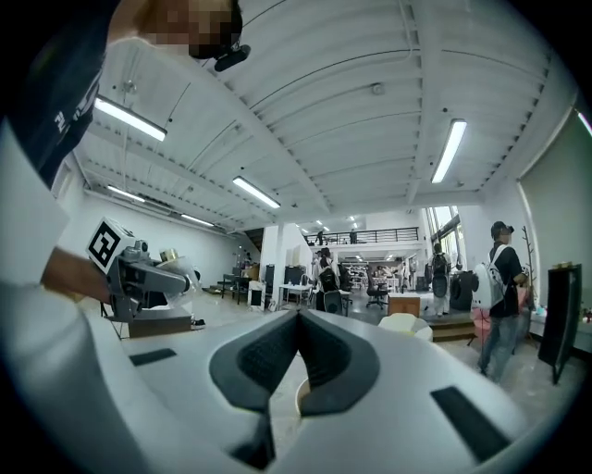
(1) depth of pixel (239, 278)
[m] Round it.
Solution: 4.4
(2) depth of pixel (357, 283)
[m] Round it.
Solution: 5.2
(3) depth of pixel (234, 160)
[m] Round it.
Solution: 2.2
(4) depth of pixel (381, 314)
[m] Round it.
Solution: 2.7
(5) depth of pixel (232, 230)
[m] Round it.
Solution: 5.4
